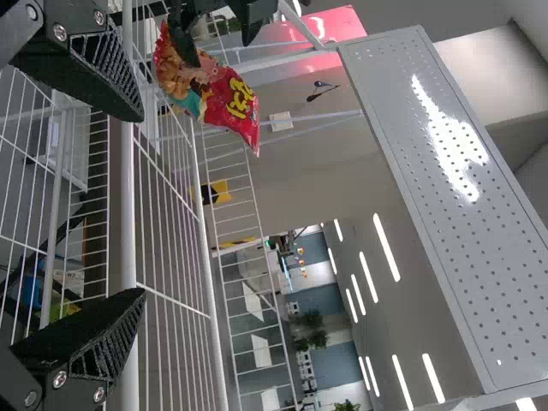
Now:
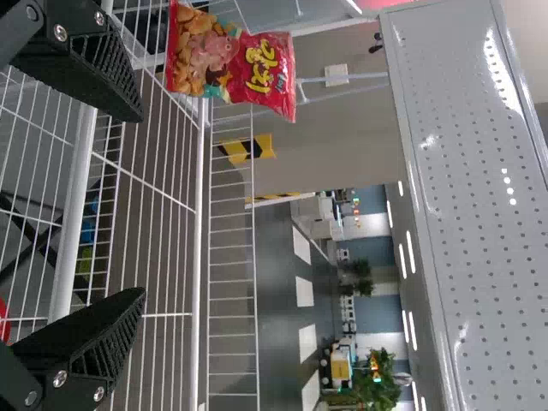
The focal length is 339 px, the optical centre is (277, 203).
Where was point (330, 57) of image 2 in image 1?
[276, 105]
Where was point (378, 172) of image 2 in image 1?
[327, 209]
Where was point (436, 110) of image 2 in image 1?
[400, 113]
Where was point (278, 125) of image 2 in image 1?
[231, 170]
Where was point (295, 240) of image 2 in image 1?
[246, 297]
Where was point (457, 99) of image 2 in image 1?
[414, 103]
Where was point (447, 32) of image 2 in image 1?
[394, 56]
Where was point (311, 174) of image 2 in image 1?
[265, 216]
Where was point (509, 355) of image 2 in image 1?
[504, 295]
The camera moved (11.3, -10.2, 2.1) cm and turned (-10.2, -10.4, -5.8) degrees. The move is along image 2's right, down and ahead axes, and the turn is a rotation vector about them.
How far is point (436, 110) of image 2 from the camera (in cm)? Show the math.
In image 1: (400, 113)
Lens distortion: small
With the camera's turn undone = (400, 113) rotated by (10.2, 10.4, 5.8) degrees = (501, 51)
Disparity in x = 501 - 436 = 65 px
Pixels from centre = 501 - 277 = 224 px
Depth = (focal length · move right - pixels from centre · move ahead) / disparity = (339 · 11.3 - 224 · 2.1) / 65 = (3830.7 - 470.4) / 65 = 3360.3 / 65 = 51.7 cm
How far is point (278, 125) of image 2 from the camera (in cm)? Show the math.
In image 1: (231, 170)
Lens distortion: small
With the camera's turn undone = (231, 170) rotated by (10.2, 10.4, 5.8) degrees = (299, 106)
Disparity in x = 299 - 278 = 21 px
Pixels from centre = 299 - 277 = 22 px
Depth = (focal length · move right - pixels from centre · move ahead) / disparity = (339 · 11.3 - 22 · 2.1) / 21 = (3830.7 - 46.2) / 21 = 3784.5 / 21 = 180.2 cm
